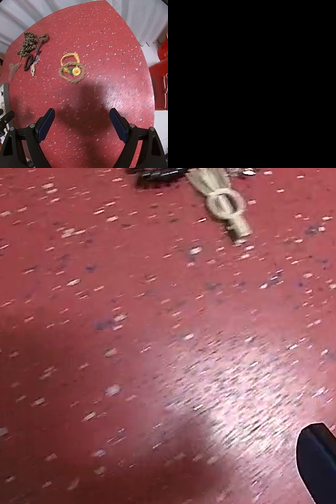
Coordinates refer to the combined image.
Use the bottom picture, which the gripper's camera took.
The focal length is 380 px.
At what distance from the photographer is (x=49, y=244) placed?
0.641 ft

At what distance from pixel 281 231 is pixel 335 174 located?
2.65 inches

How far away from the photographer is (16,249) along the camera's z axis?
0.19m

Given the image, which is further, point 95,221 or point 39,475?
point 95,221

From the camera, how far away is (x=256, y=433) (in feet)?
0.62

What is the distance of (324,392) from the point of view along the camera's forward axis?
19.6 centimetres

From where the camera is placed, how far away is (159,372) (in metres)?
0.19

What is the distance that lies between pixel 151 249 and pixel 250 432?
109 mm

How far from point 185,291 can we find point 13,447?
4.70 inches

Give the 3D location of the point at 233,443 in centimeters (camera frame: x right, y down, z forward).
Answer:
(3.4, 5.5, 18.6)

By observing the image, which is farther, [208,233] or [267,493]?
[208,233]

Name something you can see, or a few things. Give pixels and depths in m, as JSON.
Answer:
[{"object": "cream clip", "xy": [226, 203], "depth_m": 0.205}, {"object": "red speckled table", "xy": [133, 388], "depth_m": 0.187}]

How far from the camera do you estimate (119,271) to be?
196mm

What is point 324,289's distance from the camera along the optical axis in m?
0.21

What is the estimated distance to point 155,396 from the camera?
0.613ft

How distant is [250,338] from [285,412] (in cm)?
4.4

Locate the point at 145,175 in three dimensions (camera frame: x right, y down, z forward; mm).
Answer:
(-12, -88, 197)
